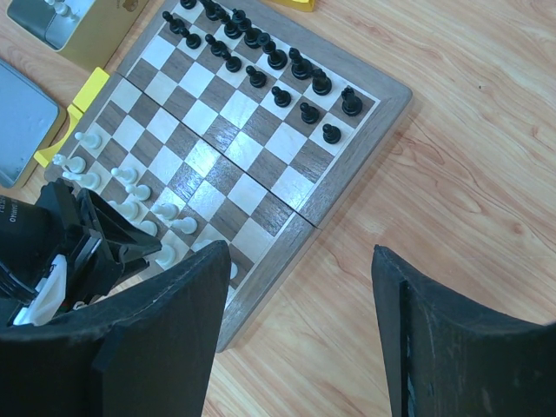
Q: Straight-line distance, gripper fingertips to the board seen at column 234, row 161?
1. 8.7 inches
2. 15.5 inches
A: 1. 8.7 inches
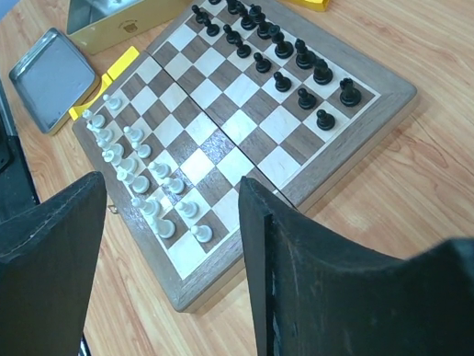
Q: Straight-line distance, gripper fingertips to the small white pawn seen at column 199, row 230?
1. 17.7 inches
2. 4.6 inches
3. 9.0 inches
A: 3. 9.0 inches
